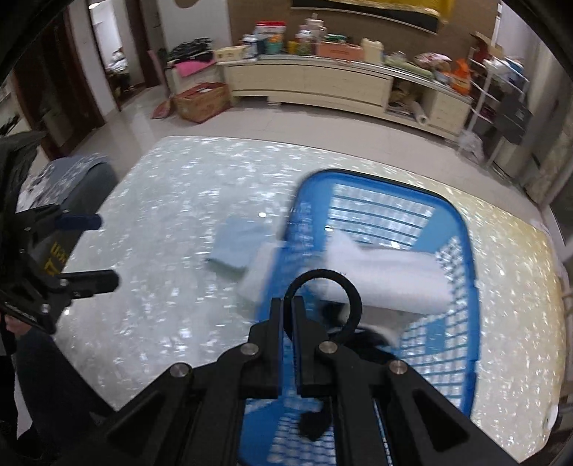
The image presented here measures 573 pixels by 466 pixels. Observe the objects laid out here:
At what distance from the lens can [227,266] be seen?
0.312 metres

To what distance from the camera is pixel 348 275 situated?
7.12 inches

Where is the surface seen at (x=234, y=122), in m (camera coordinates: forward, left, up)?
(1.378, 0.352, 0.756)

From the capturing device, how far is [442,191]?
387 millimetres

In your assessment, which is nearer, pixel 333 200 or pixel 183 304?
pixel 333 200

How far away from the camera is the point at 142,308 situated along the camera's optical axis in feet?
0.901

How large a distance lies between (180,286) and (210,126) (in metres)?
1.409

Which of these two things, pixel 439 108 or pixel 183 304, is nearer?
pixel 183 304

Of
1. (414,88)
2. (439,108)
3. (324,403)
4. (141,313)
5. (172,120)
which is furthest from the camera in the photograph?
(172,120)

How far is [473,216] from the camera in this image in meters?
0.351

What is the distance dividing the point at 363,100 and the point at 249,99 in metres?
0.895

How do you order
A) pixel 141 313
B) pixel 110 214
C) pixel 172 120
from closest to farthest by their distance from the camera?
pixel 141 313, pixel 110 214, pixel 172 120

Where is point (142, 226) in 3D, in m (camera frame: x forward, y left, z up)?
(0.361, 0.269, 0.015)

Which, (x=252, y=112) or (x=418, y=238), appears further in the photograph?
(x=252, y=112)

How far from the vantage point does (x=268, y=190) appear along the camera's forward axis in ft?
1.287

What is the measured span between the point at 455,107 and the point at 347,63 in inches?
30.59

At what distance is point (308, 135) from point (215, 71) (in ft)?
3.543

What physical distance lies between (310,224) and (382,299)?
0.345 feet

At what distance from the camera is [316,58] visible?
1094mm

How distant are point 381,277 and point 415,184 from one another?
0.317m

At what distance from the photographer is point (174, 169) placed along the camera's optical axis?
17.58 inches

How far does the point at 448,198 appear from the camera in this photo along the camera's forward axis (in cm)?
37.8

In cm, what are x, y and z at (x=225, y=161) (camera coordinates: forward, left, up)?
(44.7, 12.7, 15.2)
